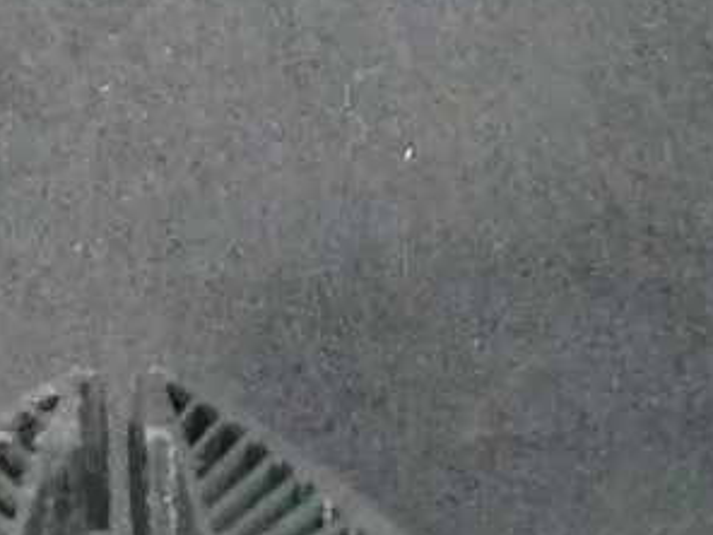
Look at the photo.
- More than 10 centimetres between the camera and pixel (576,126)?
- Yes.
